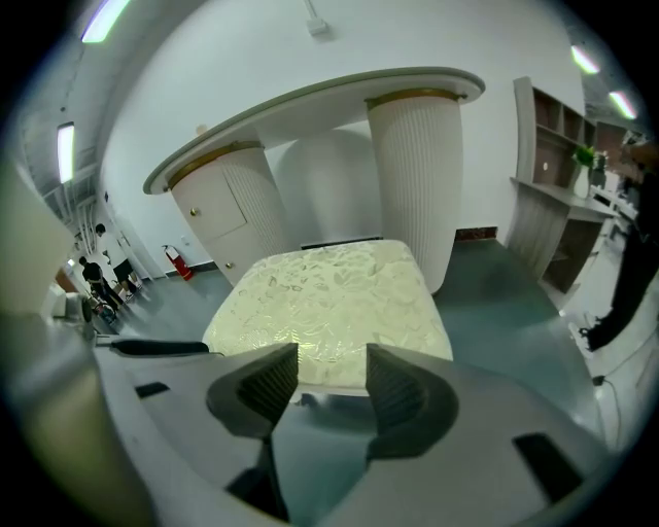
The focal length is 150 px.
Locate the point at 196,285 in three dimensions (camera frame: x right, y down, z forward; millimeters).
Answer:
(-1460, 211, 1387)

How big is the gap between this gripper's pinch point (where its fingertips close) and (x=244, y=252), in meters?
0.556

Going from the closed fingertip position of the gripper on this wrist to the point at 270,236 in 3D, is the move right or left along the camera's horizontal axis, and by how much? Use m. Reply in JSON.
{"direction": "left", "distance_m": 0.224}

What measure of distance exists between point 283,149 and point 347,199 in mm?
478

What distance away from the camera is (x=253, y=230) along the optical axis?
0.527 metres

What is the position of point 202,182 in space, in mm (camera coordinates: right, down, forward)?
(-402, -265, 375)

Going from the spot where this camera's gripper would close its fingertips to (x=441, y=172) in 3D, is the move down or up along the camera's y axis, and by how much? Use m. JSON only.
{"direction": "up", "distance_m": 0.323}

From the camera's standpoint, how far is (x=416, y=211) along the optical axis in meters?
0.453

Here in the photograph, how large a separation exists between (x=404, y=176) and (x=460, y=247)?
0.855 metres

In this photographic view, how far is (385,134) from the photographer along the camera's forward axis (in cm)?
35.8

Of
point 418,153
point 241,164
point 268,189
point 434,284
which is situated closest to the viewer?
point 418,153

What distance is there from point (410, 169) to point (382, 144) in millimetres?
118

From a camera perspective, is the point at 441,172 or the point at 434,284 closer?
the point at 441,172

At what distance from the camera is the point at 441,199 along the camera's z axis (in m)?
0.399

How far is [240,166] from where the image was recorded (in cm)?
41.8

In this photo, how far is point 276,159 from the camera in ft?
2.581

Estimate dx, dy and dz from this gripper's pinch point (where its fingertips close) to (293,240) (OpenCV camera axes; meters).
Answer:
(-0.165, -0.178, 0.624)

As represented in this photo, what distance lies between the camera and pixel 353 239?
3.563 feet

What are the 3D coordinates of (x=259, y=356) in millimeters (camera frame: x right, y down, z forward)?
(-37, 48, 72)

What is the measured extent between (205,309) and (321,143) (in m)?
1.504

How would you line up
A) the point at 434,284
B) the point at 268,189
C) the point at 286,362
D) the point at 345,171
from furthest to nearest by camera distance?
the point at 345,171 > the point at 434,284 > the point at 268,189 > the point at 286,362

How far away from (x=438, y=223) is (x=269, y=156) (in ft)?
3.091

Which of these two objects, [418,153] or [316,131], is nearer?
[418,153]

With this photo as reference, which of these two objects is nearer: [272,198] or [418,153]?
[418,153]

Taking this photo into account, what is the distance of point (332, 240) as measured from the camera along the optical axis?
3.653 ft

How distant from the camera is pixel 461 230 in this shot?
2.987ft

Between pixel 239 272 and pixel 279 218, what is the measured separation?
27.8 cm
